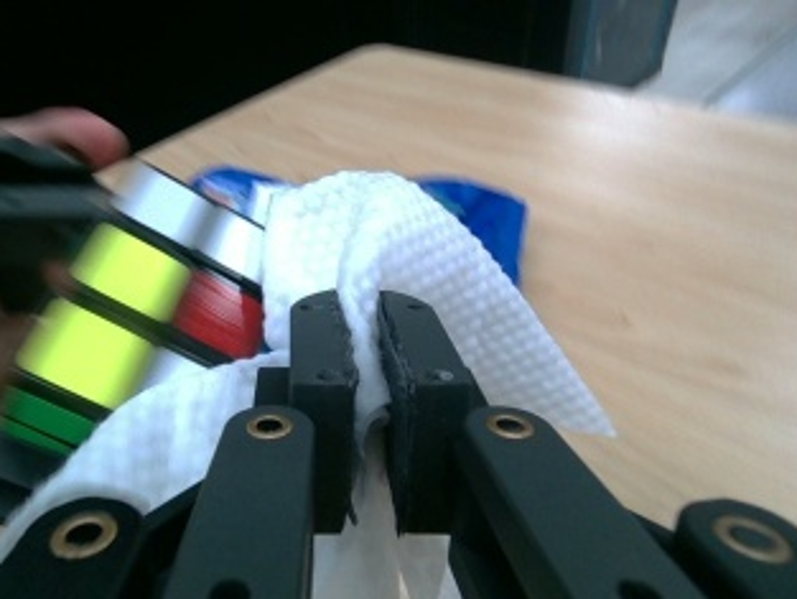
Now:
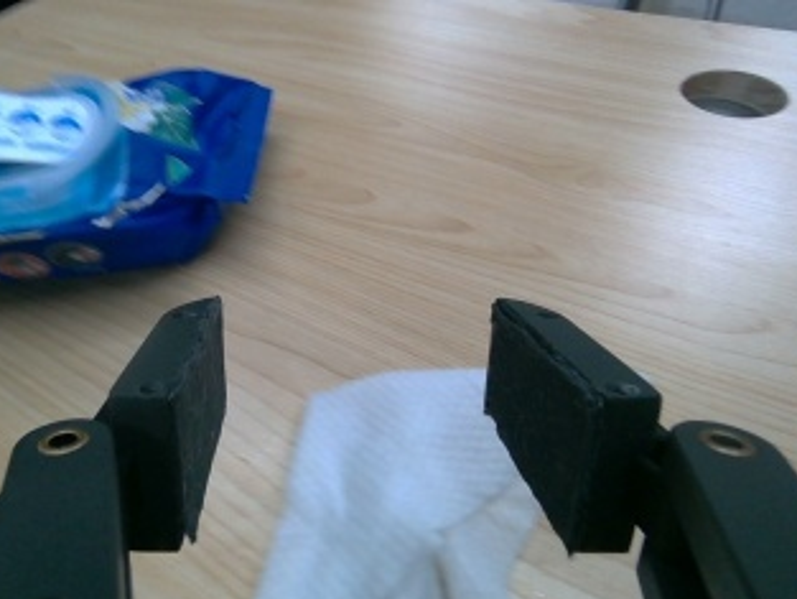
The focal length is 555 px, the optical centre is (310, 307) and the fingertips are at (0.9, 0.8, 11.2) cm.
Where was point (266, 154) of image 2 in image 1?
[523, 266]
